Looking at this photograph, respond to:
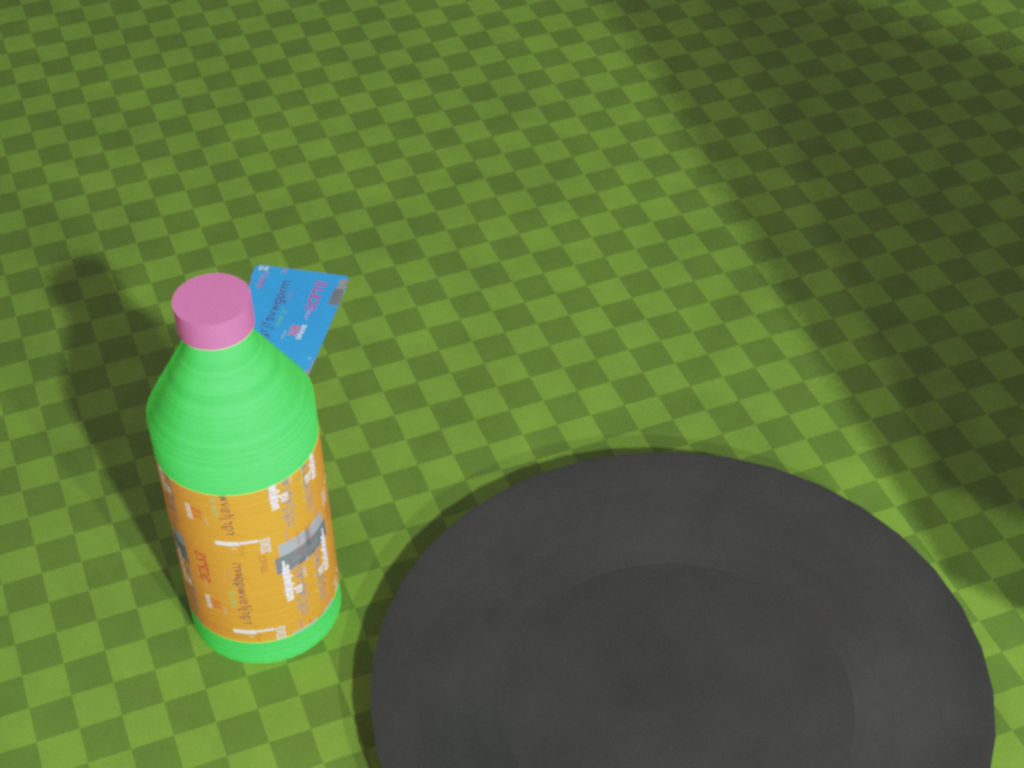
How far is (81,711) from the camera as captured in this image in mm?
744

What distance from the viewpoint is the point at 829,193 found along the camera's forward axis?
994mm

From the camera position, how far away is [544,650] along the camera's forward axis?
2.488 feet

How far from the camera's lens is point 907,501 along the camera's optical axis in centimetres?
82.3

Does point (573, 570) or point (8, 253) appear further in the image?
point (8, 253)

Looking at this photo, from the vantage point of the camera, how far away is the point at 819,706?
2.411ft

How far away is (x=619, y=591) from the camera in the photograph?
78.1 cm

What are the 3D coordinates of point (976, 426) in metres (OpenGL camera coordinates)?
(0.232, -0.021, -0.858)

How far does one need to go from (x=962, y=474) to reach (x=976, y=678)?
138 millimetres

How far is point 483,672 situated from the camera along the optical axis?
0.747 meters

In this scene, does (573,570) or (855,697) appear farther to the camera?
(573,570)

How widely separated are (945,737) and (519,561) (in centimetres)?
20.2

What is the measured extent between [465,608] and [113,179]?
0.395 m

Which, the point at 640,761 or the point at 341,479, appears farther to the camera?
the point at 341,479

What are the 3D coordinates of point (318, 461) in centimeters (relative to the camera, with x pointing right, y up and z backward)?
(-8.0, -3.2, -71.1)

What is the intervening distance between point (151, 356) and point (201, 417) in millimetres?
249

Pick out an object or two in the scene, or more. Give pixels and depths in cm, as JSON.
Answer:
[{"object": "bottle", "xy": [243, 479], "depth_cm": 67.8}]

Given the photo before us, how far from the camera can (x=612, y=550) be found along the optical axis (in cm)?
79.5
